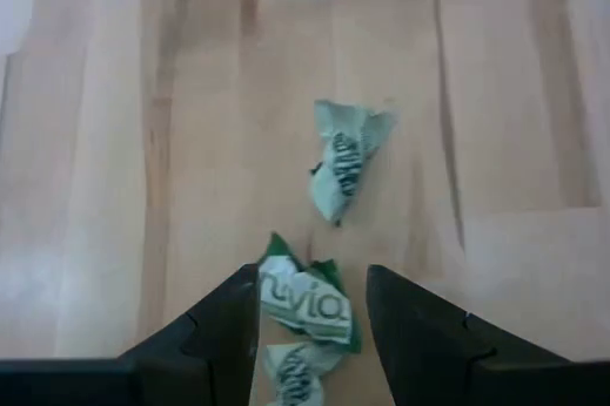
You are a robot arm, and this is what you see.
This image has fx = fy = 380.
1. How far away is the green sachet at (x=301, y=306) from the hand's fingertips?
[a] 21 millimetres [b] 43 millimetres
b
